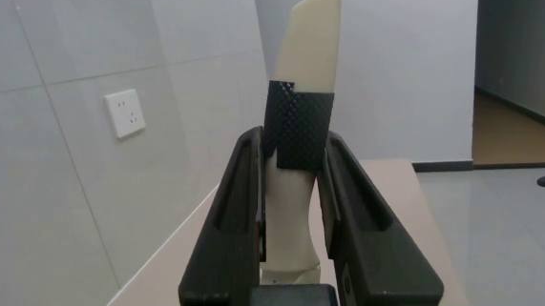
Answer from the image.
Q: The point at (111, 214) and the point at (477, 165): which is further from the camera?
A: The point at (477, 165) lies farther out.
Q: Camera-wise, the point at (374, 63) or the point at (196, 221), which is closer?
A: I'd say the point at (196, 221).
Q: dist the point at (208, 186) to the point at (477, 165)?
A: Estimated: 6.6 feet.
Q: What is the depth value of the point at (208, 186)?
A: 3.0 feet, roughly.
Q: Depth estimate for the point at (360, 53), please.
A: I'd estimate 6.1 feet.
Q: How far is the point at (382, 84) from where the picture was taken?
A: About 6.3 feet.
